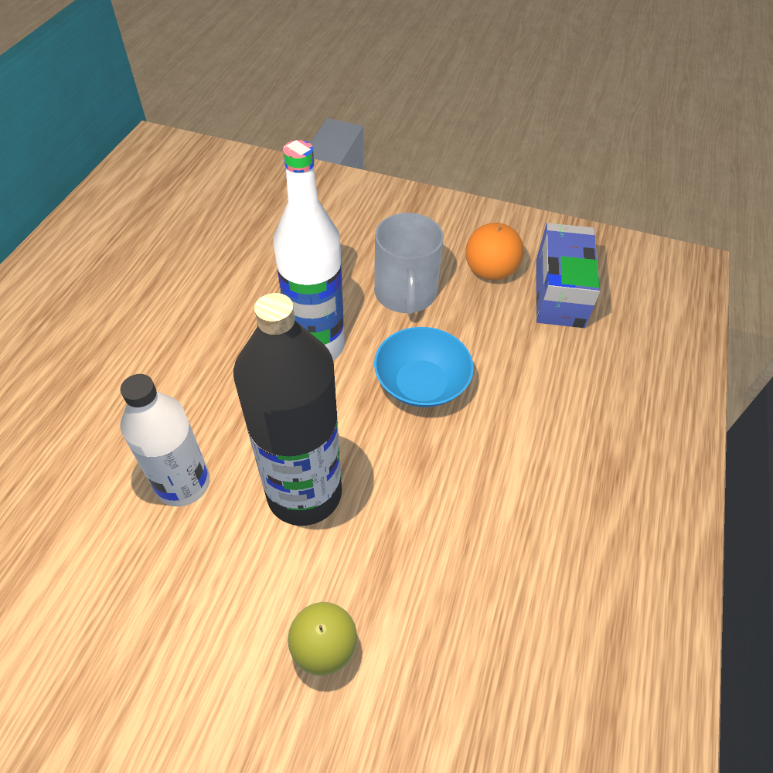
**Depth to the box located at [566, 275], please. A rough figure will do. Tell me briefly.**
About 88 cm from the camera.

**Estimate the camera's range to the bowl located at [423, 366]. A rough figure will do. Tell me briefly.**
Estimated at 87 cm.

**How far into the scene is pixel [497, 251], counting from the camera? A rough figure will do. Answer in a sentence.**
It's 92 cm away.

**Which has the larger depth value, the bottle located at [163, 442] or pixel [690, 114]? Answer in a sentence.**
My answer is pixel [690, 114].

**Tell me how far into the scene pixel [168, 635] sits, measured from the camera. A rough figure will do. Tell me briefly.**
Roughly 66 cm from the viewpoint.

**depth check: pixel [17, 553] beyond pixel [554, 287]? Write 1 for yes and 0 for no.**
0

